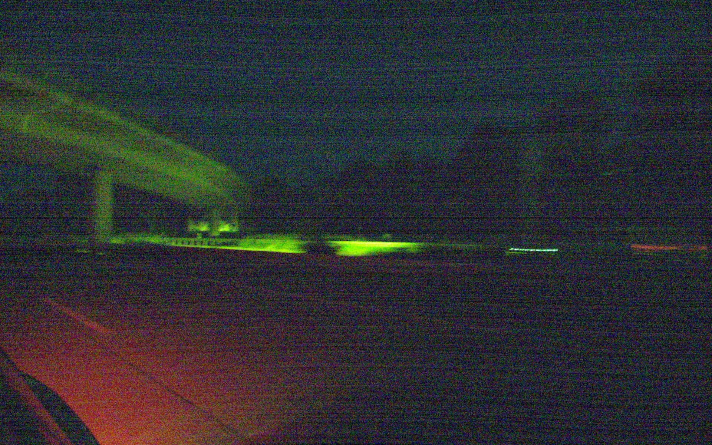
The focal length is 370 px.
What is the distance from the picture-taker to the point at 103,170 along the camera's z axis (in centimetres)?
2302

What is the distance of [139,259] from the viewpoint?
583 inches

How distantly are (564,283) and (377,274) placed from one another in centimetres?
374

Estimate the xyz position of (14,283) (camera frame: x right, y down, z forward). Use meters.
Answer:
(-9.17, 1.66, 10.09)

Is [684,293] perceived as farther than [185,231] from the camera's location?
No

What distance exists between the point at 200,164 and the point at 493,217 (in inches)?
1492

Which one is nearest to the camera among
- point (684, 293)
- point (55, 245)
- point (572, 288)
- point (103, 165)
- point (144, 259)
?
point (684, 293)

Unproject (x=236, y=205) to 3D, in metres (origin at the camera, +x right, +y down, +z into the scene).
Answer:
(-16.77, -2.22, 54.64)

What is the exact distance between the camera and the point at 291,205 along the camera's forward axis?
64.0 m

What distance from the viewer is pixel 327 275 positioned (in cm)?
884

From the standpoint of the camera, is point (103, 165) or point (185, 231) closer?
point (103, 165)

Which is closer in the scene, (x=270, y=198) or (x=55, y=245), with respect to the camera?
(x=55, y=245)

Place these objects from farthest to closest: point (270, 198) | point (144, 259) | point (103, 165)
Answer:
point (270, 198)
point (103, 165)
point (144, 259)

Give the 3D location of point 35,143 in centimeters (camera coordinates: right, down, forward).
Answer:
(-1524, -365, 1790)

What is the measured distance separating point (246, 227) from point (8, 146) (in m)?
51.8

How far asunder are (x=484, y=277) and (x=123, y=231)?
69.1 m

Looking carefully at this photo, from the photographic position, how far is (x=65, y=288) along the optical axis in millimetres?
9195

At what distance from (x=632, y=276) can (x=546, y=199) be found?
44.1 m

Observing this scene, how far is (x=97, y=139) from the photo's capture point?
19.8 meters

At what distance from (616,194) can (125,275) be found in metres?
46.2

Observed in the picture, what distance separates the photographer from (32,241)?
92.2 ft

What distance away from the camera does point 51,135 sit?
17.4 m

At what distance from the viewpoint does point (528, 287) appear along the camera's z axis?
233 inches
